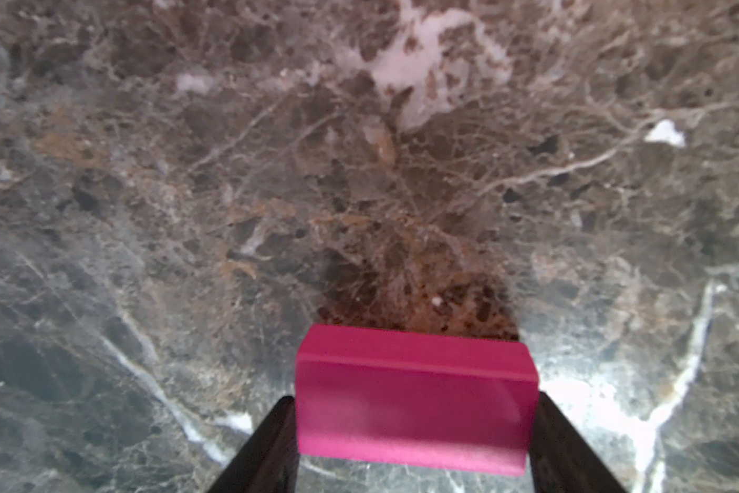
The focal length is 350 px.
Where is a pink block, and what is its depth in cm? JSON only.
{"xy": [401, 397], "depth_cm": 8.7}
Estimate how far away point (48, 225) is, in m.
0.099
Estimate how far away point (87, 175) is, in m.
0.096
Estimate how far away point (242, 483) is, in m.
0.066
